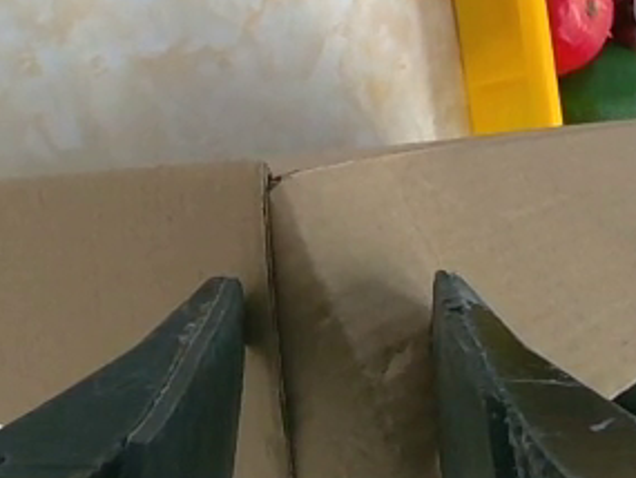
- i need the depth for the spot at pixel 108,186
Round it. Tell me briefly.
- Approximately 18 cm.
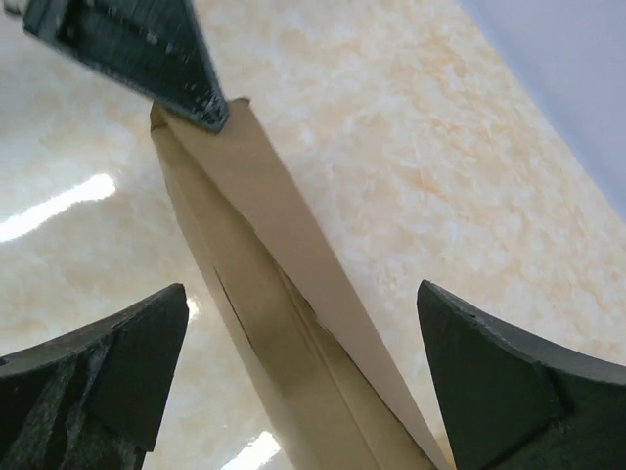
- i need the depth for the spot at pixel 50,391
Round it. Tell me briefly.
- Approximately 7 cm.
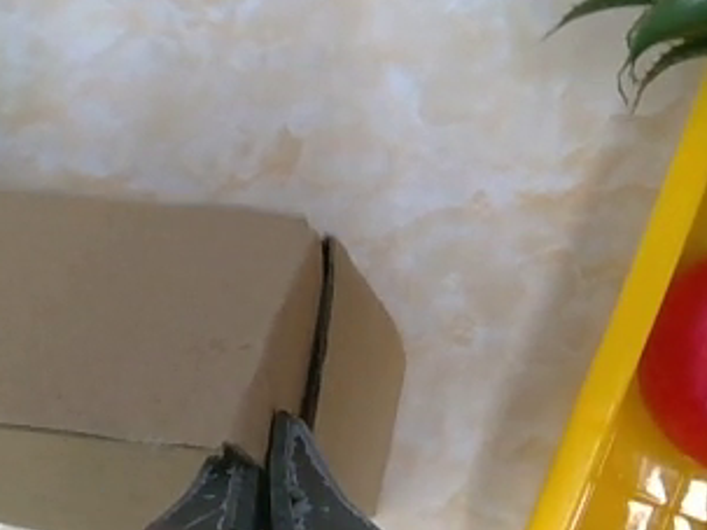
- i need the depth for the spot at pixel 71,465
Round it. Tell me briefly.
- Approximately 13 cm.
